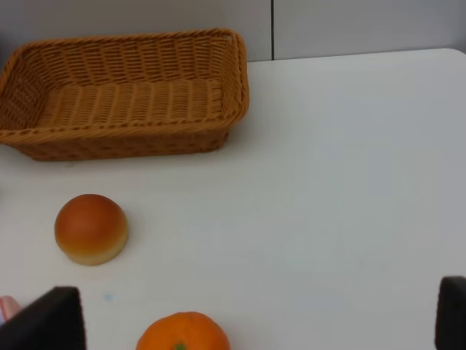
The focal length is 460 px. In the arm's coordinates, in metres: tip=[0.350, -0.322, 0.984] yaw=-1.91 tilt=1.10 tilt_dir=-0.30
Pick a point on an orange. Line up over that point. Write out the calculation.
Orange: at (182, 341)
Going straight down, the gripper lands: below the image
Error right in the image ≈ -0.061 m
Error up in the image ≈ 0.075 m
Image right, in the arm's axes = (cos(yaw), sin(yaw)) = (cos(-1.91), sin(-1.91)) = (-0.333, -0.943)
Image up, in the arm's axes = (-sin(yaw), cos(yaw)) = (0.943, -0.333)
Move = error right × image right + error up × image up = -0.061 × (-0.333, -0.943) + 0.075 × (0.943, -0.333) = (0.091, 0.033) m
Target = tip + move = (0.350, -0.322) + (0.091, 0.033) = (0.441, -0.289) m
Distance to move = √(0.091² + 0.033²) = 0.097 m
Lined up already (within 0.02 m)? 0.097 ≥ 0.02, so no
